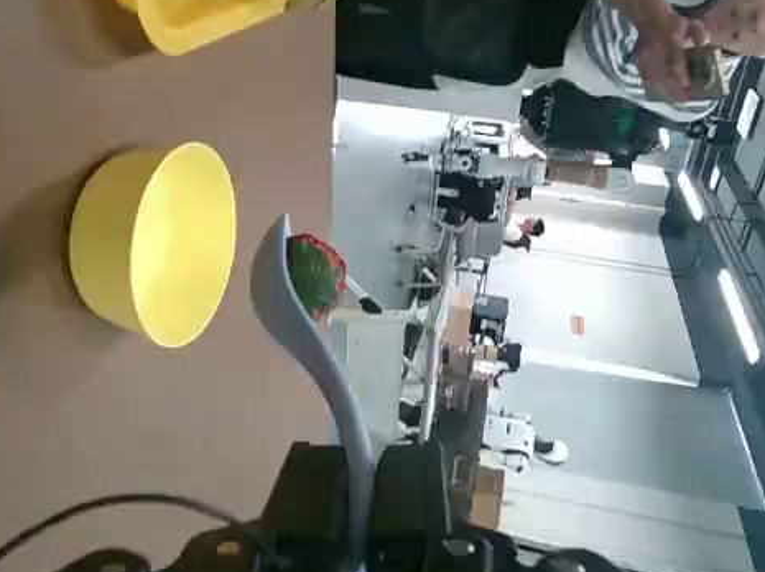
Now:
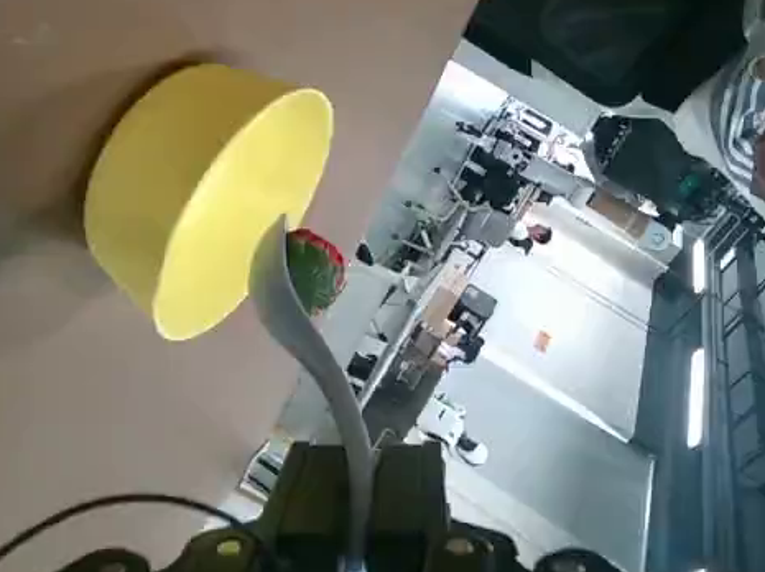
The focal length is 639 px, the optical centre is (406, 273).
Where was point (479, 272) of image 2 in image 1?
[490, 284]
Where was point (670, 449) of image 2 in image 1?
[739, 375]
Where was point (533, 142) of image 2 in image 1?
[491, 147]
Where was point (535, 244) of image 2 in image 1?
[532, 238]
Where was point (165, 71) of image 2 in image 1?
[92, 170]
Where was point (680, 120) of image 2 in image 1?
[569, 70]
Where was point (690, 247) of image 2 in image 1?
[675, 182]
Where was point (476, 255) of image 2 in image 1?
[481, 270]
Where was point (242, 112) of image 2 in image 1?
[146, 171]
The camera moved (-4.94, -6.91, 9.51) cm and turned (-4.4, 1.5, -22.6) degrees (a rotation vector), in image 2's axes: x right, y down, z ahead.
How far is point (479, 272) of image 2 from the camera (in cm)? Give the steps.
In image 1: (490, 284)
Lens distortion: small
Corrected for the turn = (490, 284) rotated by (4.4, -1.5, 22.6) degrees = (472, 264)
Disparity in y = 264 - 272 = -8 px, too small to triangulate
Estimated depth ≈ 644.1 cm
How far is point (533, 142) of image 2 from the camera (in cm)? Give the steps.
In image 1: (491, 147)
Lens distortion: small
Corrected for the turn = (491, 147) rotated by (4.4, -1.5, 22.6) degrees = (528, 137)
Disparity in x = 528 - 533 = -5 px, too small to triangulate
Estimated depth ≈ 558.0 cm
